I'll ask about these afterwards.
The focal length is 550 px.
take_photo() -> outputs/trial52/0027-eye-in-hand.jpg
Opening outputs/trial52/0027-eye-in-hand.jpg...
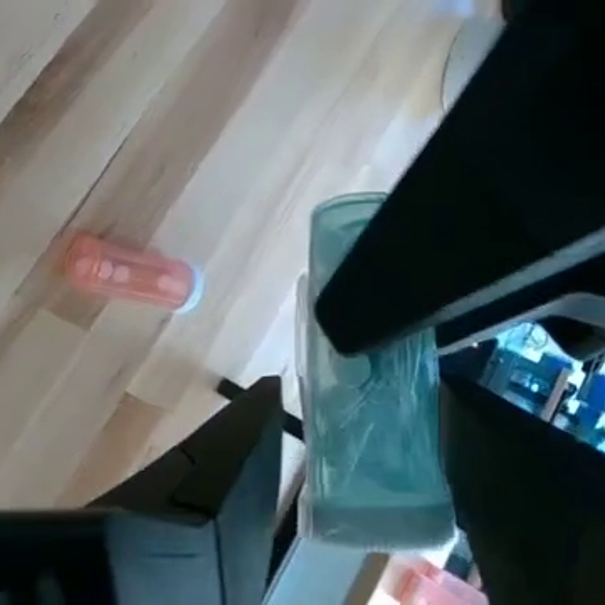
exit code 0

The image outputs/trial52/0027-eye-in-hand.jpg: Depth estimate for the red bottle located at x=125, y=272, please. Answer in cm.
Its depth is about 25.5 centimetres.
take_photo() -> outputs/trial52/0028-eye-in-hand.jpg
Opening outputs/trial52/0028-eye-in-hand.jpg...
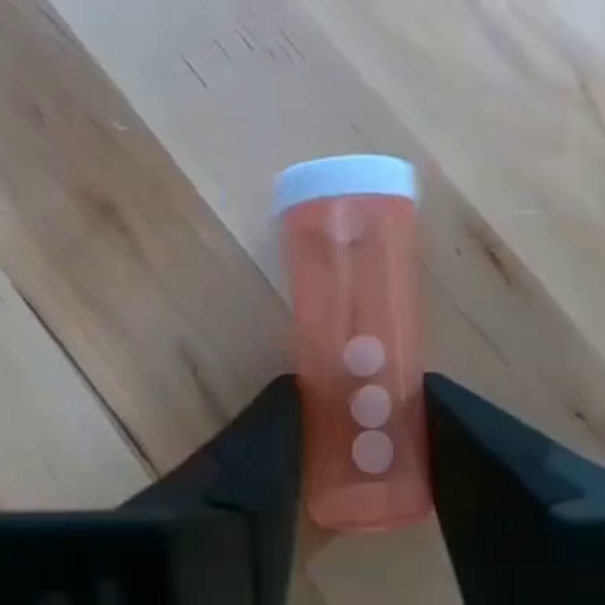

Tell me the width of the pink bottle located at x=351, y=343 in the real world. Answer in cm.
Something like 2.3 centimetres.
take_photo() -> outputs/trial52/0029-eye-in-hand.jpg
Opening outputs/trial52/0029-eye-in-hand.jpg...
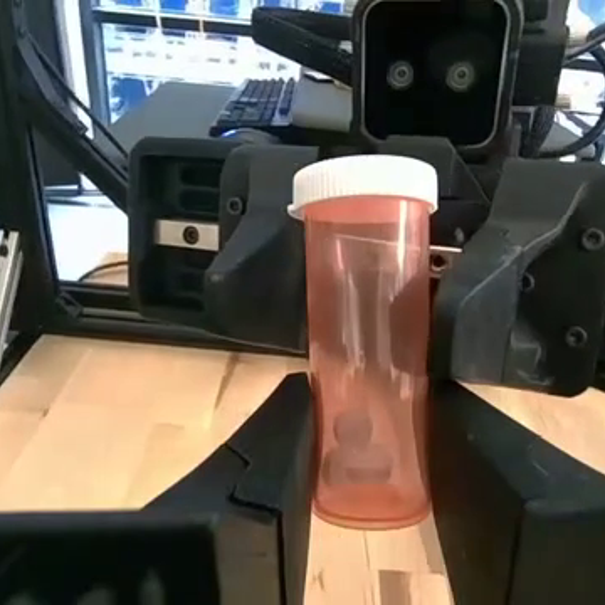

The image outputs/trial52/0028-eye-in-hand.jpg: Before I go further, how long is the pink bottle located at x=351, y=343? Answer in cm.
Roughly 6.2 centimetres at its longest.
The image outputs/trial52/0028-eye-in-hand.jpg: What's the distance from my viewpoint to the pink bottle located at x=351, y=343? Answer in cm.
Looks like 9.2 centimetres.
